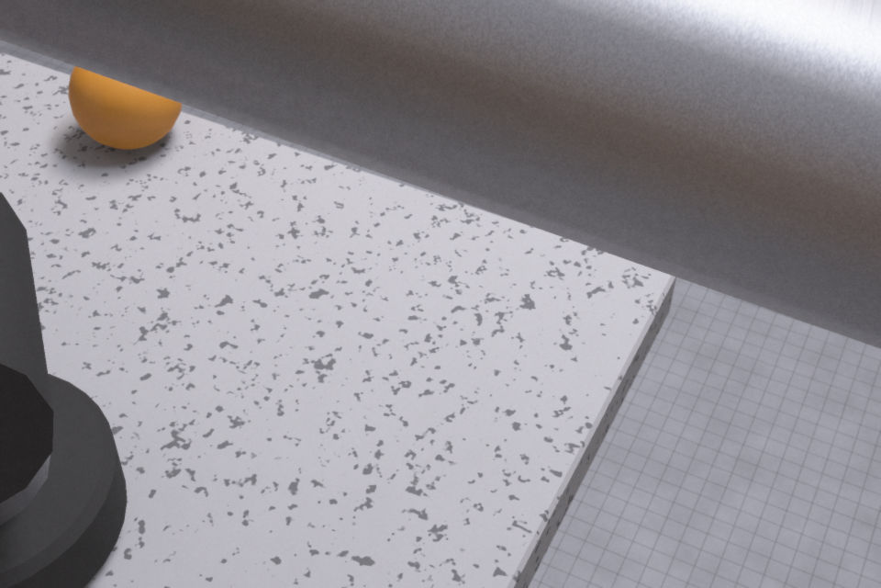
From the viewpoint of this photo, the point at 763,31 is 21.7 centimetres away.
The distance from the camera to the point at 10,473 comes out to 41.0 centimetres.
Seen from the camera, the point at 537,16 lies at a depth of 22.0 centimetres.
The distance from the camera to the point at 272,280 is 59.7 centimetres.
